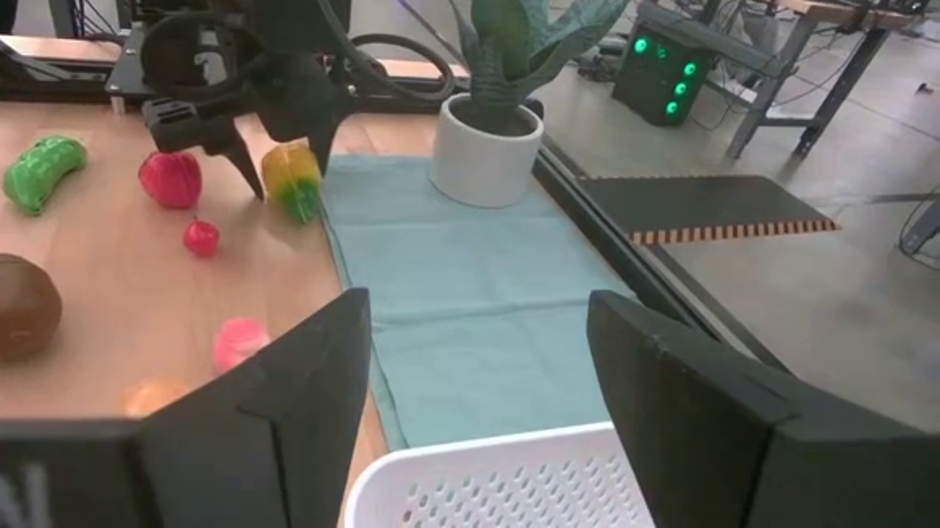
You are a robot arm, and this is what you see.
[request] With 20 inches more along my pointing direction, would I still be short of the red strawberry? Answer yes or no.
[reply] No
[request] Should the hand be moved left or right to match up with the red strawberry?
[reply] Left
